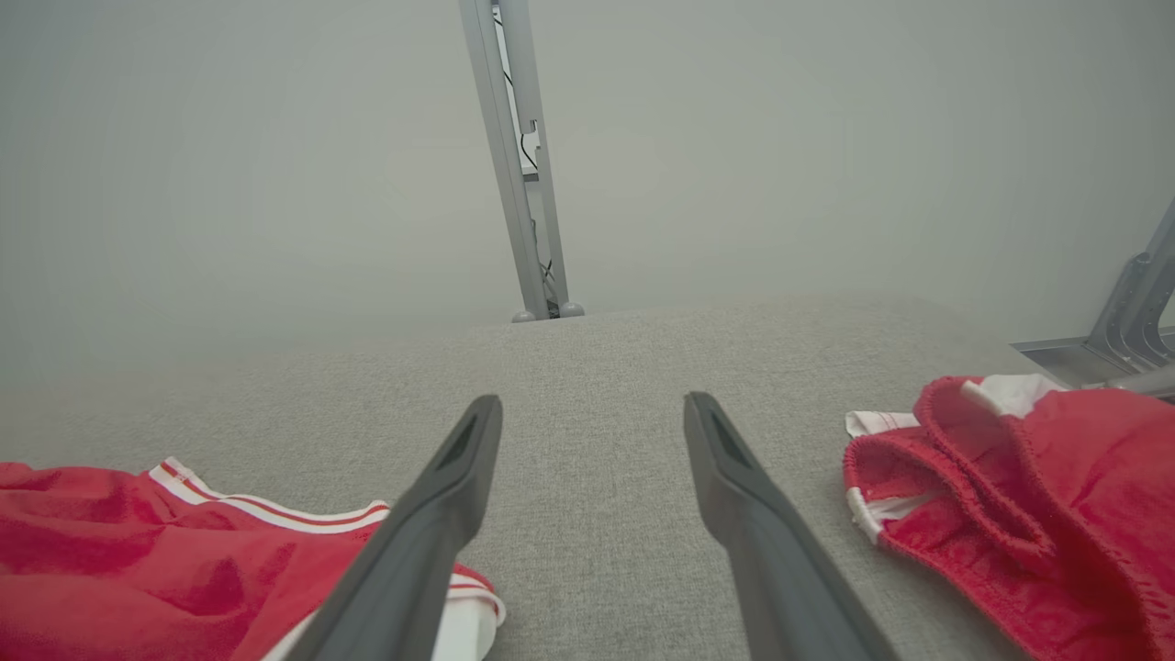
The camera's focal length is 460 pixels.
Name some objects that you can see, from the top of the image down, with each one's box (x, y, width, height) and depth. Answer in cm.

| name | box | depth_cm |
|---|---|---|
| grey metal post | [458, 0, 92, 320] | 53.3 |
| grey metal post | [498, 0, 70, 306] | 53.5 |
| red garment | [845, 376, 330, 283] | 15.2 |

